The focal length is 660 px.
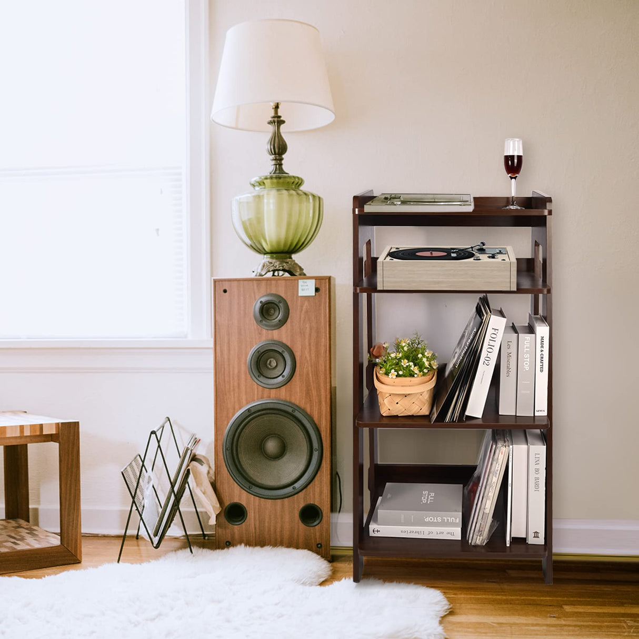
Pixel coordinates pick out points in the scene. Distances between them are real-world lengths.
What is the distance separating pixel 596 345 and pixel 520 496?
0.65 m

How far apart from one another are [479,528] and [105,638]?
3.48 feet

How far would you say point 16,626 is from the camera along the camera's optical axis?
168cm

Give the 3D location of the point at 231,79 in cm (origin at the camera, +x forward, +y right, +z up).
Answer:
(201, -27, 73)

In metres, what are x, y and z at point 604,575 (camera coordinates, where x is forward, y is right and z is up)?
(2.10, 0.90, -0.81)

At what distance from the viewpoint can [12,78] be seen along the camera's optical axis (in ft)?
8.26

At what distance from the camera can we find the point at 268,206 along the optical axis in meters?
2.05

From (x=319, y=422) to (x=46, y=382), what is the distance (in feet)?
3.66

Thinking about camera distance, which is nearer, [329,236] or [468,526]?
[468,526]

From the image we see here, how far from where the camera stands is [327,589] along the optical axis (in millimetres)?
1893

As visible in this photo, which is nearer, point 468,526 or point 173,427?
point 468,526

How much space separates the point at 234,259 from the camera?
2.39 metres

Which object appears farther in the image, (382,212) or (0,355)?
(0,355)

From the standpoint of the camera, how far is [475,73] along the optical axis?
7.44 ft

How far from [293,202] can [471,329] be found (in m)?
0.67

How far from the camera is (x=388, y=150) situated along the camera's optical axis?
2311 mm

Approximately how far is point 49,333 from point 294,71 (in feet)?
4.53

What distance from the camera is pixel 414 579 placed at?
204cm

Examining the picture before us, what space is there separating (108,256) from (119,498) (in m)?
0.91

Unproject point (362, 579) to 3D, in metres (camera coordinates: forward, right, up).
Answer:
(2.00, 0.13, -0.79)

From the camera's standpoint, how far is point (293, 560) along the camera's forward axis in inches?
79.8
